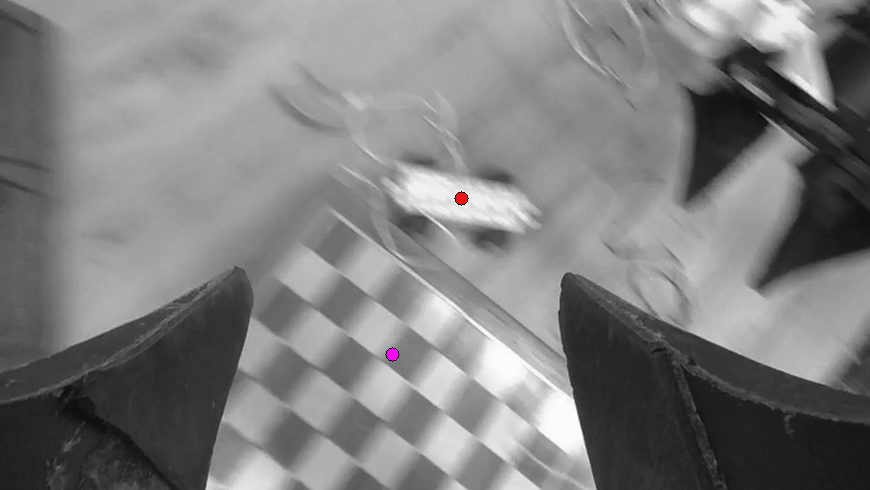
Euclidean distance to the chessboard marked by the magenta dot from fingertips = 241 millimetres
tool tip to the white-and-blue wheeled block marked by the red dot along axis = 194 millimetres
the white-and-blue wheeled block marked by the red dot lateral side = Right
